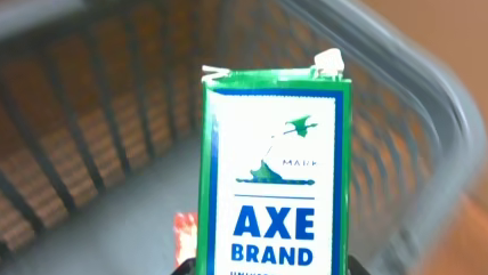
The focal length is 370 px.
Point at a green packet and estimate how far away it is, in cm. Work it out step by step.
Location: (277, 119)
Opposite edges: (200, 197), (347, 201)
Apparent size = √((347 - 200)² + (201 - 197)²) = 147 px
True size ≈ 3.2 cm
Depth = focal length · true size / apparent size = 370 · 3.2 / 147 = 8.1 cm
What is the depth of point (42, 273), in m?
0.377
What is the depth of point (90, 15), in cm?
28.5
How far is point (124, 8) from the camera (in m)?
0.305
